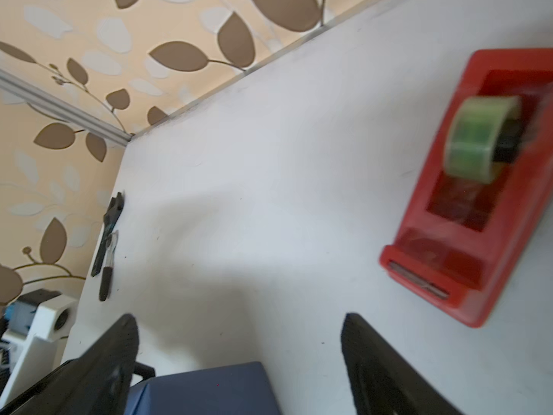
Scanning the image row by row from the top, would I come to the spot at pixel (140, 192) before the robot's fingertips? Yes.
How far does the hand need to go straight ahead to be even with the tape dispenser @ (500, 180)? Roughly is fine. Estimated 0.06 metres.
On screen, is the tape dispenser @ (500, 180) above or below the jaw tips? In the photo, the tape dispenser @ (500, 180) is above the jaw tips.
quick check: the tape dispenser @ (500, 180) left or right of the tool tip Pretty sure it's right.
